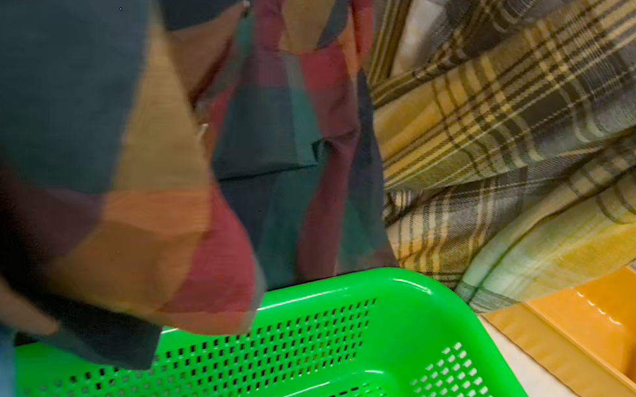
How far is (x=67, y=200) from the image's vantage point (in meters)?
0.10

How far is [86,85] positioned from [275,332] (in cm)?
24.5

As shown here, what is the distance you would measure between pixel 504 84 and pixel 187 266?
235mm

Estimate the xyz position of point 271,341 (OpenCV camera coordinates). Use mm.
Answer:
(-33, 98, 313)

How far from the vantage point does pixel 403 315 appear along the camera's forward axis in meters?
0.35

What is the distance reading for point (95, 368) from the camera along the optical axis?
0.26 metres

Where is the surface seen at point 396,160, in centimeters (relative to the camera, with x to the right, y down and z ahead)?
(6.3, -2.7, 34.4)

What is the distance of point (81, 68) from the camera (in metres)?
0.08

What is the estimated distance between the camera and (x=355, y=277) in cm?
32.4

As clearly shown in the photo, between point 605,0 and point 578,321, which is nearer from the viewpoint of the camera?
point 605,0

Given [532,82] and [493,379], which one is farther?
[493,379]

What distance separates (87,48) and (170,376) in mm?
253

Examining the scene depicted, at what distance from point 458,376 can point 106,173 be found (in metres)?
0.30

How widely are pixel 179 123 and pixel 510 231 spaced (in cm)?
30.7

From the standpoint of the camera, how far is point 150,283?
127mm

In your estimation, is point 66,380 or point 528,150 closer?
point 66,380

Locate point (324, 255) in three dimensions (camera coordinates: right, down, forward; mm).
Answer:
(6, 41, 328)

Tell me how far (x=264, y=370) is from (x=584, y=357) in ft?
0.97

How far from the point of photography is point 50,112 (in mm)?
86

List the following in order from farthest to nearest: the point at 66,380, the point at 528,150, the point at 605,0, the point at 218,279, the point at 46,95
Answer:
the point at 528,150 → the point at 66,380 → the point at 605,0 → the point at 218,279 → the point at 46,95

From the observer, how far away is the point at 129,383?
0.28 meters

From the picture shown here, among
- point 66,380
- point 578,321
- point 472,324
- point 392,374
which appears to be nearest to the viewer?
point 66,380

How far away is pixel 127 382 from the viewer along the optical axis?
276 mm
